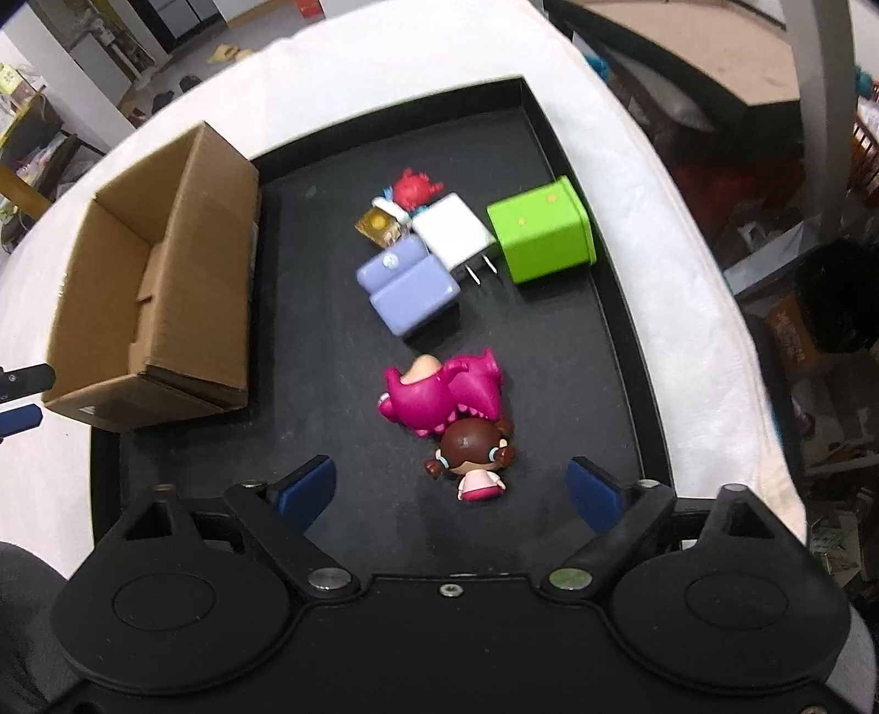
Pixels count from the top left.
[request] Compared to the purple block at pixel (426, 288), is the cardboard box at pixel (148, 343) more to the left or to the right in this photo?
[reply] left
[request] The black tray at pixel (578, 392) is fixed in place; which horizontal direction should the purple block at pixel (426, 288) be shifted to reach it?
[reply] right
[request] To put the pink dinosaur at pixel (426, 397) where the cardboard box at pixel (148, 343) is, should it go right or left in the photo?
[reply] left
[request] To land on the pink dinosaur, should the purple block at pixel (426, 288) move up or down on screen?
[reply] down
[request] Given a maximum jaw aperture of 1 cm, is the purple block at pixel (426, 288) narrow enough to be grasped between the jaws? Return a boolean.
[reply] False
